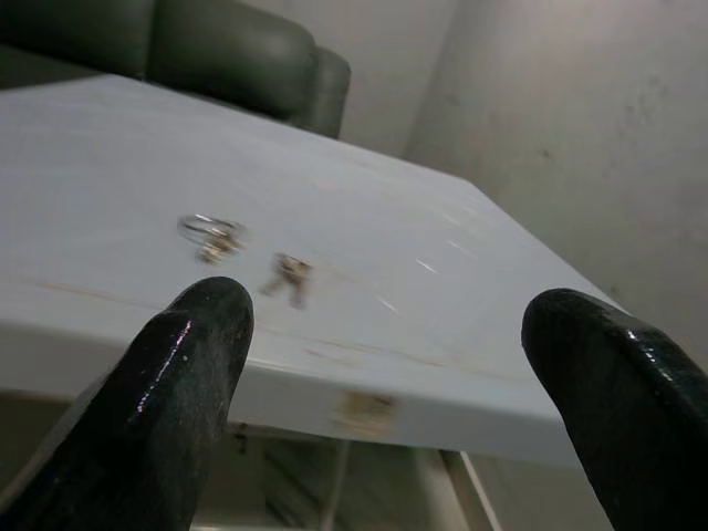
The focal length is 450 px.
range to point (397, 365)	10.4in.
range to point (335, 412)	9.4in.
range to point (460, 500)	42.1in.
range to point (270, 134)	29.4in.
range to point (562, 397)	3.5in.
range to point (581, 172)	36.9in.
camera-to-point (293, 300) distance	11.5in.
